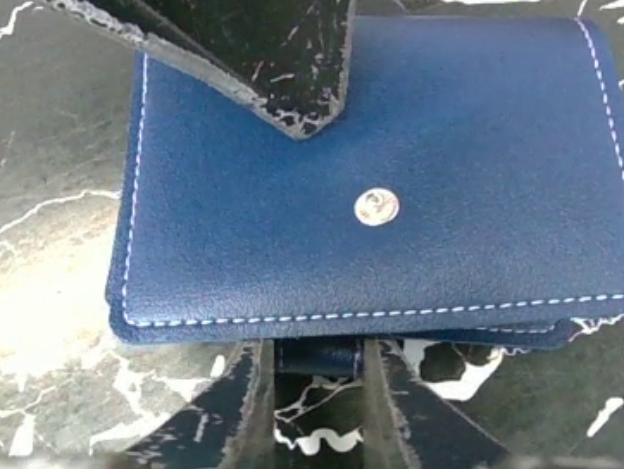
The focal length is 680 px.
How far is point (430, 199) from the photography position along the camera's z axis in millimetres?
133

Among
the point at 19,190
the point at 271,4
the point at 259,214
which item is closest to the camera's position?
the point at 271,4

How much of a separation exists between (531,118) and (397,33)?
3.5cm

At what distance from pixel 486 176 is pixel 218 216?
0.176 ft

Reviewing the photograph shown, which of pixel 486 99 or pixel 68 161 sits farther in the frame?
pixel 68 161

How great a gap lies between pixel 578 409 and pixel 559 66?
0.075 m

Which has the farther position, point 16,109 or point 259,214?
point 16,109

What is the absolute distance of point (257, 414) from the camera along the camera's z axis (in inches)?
3.74

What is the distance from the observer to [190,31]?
11.3 centimetres

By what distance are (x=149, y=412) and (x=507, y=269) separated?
0.085 m

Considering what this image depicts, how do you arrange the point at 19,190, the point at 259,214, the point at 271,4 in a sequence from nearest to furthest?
the point at 271,4
the point at 259,214
the point at 19,190

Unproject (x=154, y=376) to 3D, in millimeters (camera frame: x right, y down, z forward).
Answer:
(-36, 32, 153)

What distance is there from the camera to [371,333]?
0.128 m

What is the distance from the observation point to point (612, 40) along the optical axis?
16.6 centimetres

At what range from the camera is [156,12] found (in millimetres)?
109

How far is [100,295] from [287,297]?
0.054 metres

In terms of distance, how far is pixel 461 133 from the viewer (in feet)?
0.450

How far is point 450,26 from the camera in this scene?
0.148m

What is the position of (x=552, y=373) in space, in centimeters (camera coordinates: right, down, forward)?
(5.4, 3.1, 14.9)

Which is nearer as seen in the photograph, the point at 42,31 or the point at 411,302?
the point at 411,302

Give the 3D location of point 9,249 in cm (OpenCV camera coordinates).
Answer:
(-7.2, 0.4, 16.2)

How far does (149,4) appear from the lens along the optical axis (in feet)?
0.353
